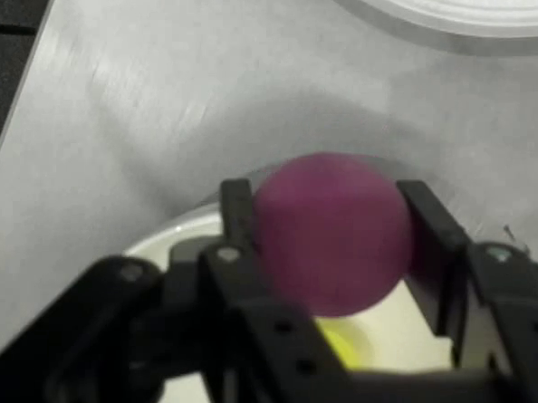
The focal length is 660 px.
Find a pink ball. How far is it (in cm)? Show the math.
Pixel: (332, 218)
Opposite edges: (314, 154), (354, 313)
Size in pixels = sqrt((354 - 314)^2 + (313 - 154)^2) = 164 px
True size ≈ 4.0 cm
Distance from the camera = focal length * true size / size in pixels = 660 * 4.0 / 164 = 16.1 cm
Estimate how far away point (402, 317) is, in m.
0.30
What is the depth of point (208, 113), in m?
0.31
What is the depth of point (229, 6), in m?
0.30
